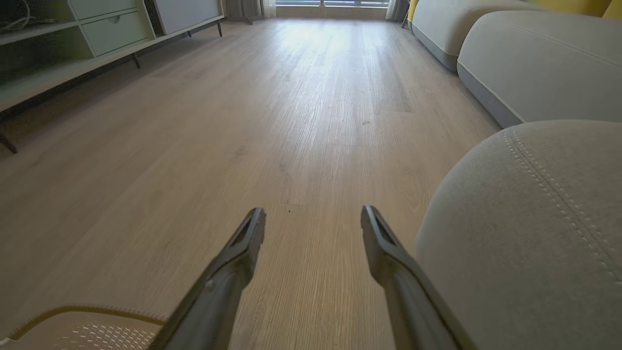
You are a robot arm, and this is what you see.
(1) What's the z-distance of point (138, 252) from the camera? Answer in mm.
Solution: 531
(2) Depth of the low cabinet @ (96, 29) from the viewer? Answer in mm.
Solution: 1074
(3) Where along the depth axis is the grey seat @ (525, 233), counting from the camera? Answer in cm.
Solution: 18.8
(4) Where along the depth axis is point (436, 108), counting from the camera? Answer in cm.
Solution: 104.0
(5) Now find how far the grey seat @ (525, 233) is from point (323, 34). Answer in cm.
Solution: 244.1
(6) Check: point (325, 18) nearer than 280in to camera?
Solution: yes
